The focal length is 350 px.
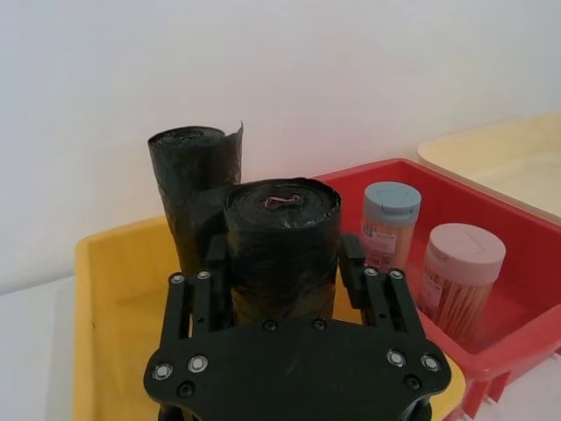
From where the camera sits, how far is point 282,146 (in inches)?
15.07

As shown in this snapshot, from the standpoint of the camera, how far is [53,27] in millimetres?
255

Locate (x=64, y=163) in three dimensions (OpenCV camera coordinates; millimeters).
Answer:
(-194, -37, 305)

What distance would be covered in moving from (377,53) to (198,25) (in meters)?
0.20

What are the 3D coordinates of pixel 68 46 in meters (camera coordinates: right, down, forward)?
(-0.165, -0.122, 0.264)

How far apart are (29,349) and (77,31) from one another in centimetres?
25.4

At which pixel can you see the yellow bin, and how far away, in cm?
[119,297], 30.7 cm

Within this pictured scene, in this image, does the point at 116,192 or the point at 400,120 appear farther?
the point at 400,120

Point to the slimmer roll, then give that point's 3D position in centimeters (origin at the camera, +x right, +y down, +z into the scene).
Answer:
(194, 189), at (-5.1, -0.9, 20.1)

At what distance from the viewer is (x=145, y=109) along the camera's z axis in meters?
0.31

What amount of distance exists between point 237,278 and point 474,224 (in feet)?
0.94

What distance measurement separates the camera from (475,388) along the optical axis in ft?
0.63

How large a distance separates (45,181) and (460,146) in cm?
49.4

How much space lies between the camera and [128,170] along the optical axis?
0.33 meters

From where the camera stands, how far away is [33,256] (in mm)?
328

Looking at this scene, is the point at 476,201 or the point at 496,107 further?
the point at 496,107

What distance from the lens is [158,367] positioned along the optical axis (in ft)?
0.34

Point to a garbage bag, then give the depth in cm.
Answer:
[282,238], 14.2 cm

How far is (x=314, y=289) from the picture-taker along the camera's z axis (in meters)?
0.15

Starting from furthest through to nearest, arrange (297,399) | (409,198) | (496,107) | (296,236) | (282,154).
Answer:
(496,107) → (282,154) → (409,198) → (296,236) → (297,399)
